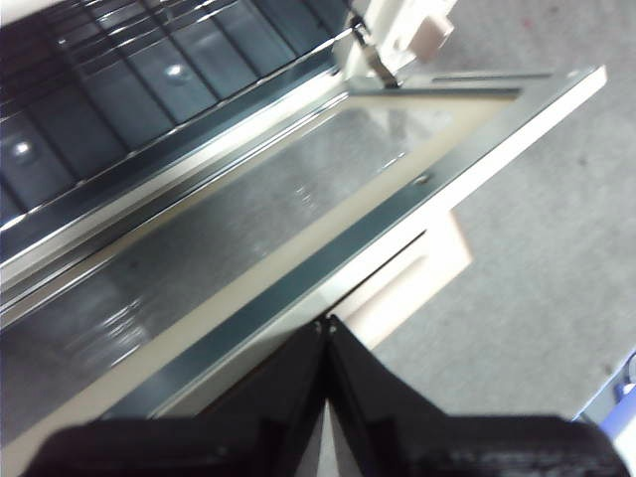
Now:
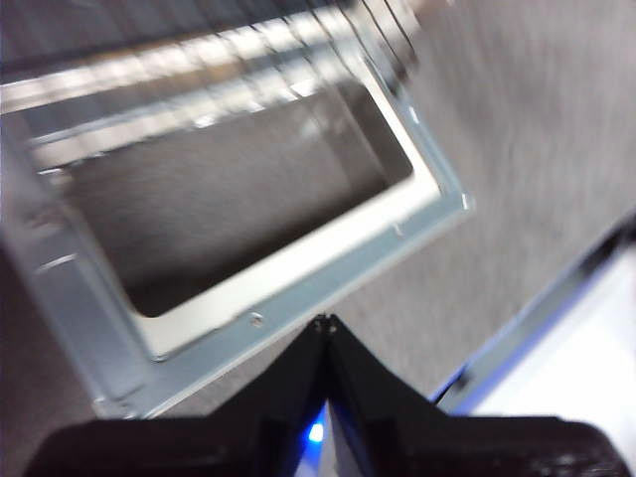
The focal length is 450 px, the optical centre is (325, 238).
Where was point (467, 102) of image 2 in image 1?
hidden
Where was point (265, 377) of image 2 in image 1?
on the gripper
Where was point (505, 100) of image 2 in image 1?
hidden
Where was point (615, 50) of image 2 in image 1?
out of view
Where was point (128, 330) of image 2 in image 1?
out of view
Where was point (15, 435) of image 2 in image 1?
out of view
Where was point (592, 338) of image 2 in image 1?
out of view
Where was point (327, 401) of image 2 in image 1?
on the gripper
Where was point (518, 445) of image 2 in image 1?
on the gripper
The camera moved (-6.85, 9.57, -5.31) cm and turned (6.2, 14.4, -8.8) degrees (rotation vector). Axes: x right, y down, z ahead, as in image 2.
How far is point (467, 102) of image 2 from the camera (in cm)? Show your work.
In image 1: hidden, so can't triangulate
Depth by eye ≈ 45.7 cm
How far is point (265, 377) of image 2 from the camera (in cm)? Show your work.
In image 1: it moves with the camera, so can't triangulate
Depth by eye ≈ 9.3 cm
